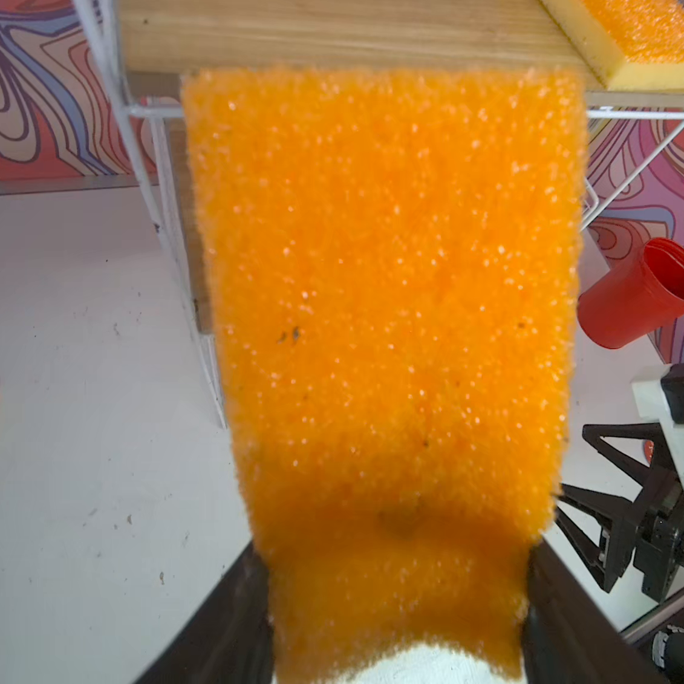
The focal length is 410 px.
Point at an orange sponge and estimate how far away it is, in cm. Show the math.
Location: (390, 191)
Edge pixels: (382, 73), (400, 647)
Span in pixels = sqrt((400 - 382)^2 + (647 - 73)^2) = 574 px
True span ≈ 9.8 cm
Depth = focal length * true span / span in pixels = 410 * 9.8 / 574 = 7.0 cm
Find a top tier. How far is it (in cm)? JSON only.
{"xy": [205, 12], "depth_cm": 14.7}
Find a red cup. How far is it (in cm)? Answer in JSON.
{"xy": [652, 289], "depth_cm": 56.5}
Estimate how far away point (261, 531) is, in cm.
7.5
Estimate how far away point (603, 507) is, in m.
0.28
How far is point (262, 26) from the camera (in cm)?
15.2
